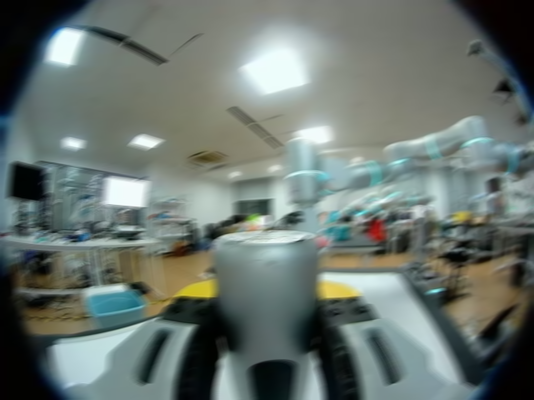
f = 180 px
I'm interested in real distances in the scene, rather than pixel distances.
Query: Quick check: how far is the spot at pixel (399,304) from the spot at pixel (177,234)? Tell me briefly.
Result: They're about 484 centimetres apart.
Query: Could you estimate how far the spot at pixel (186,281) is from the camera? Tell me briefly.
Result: Close to 238 centimetres.
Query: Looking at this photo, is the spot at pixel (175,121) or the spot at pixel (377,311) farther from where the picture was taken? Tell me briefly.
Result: The spot at pixel (175,121) is more distant.
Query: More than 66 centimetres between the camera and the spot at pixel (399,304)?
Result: no
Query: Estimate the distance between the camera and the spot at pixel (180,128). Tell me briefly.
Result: The depth is 265 centimetres.
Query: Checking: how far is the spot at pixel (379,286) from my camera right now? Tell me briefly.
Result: 48 centimetres.
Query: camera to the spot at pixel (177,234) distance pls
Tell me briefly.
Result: It's 421 centimetres away.
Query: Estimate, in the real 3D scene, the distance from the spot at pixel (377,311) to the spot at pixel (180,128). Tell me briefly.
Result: Looks like 345 centimetres.
